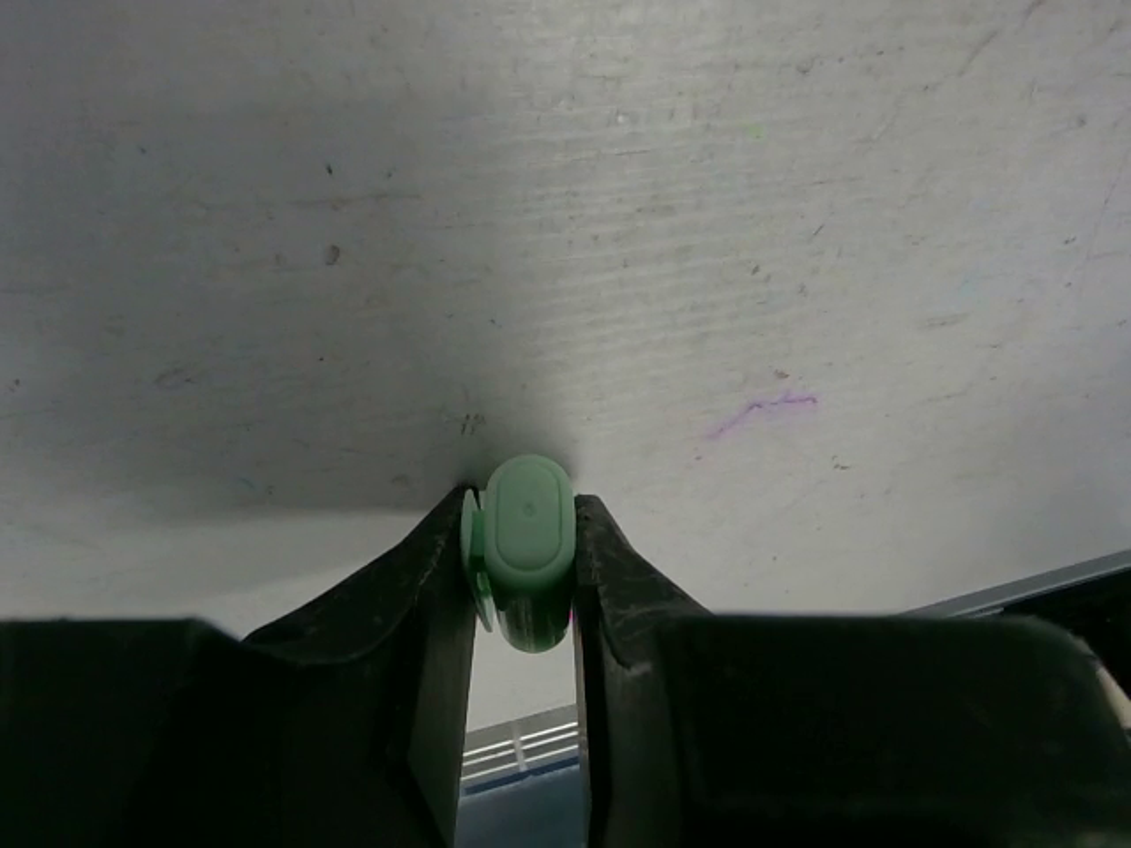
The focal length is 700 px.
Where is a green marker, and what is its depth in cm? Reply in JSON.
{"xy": [520, 539], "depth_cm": 10.8}
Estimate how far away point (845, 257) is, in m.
0.123
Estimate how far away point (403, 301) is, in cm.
10.4
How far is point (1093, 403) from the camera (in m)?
0.202
